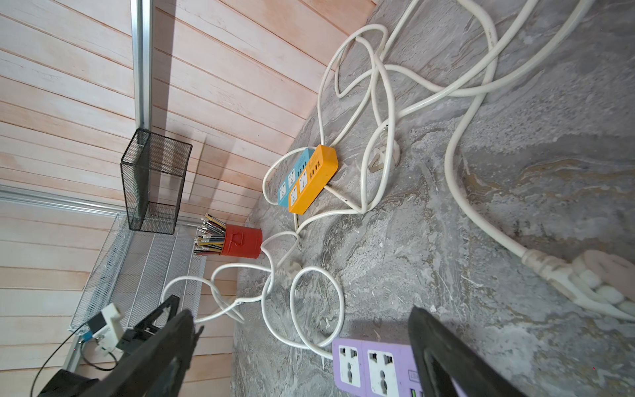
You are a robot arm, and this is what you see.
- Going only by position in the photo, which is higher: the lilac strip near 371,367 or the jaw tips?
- the jaw tips
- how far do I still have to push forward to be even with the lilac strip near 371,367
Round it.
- 0.07m
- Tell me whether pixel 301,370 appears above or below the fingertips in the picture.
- below
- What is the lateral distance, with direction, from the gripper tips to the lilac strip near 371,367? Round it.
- 0.07m right
